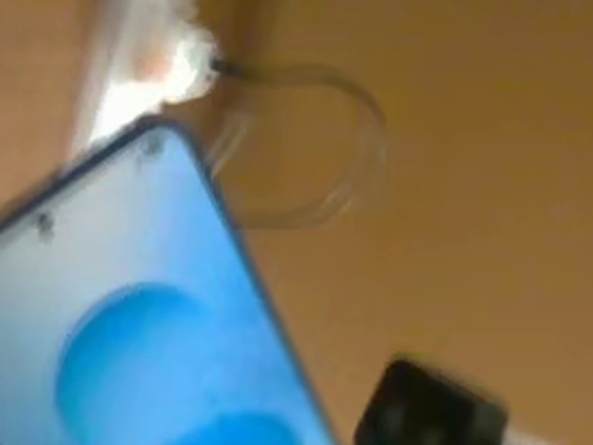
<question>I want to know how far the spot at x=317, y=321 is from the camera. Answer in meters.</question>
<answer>The depth is 0.924 meters.</answer>
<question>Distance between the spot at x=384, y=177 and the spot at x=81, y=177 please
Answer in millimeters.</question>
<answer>Roughly 736 millimeters.</answer>
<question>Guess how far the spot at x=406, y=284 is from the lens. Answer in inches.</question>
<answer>It's about 34.8 inches away.</answer>
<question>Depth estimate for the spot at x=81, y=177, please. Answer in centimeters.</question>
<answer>Approximately 14.3 centimeters.</answer>
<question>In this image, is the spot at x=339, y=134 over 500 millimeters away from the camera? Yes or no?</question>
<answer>Yes.</answer>
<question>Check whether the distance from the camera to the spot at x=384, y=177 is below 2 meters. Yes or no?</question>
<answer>Yes.</answer>
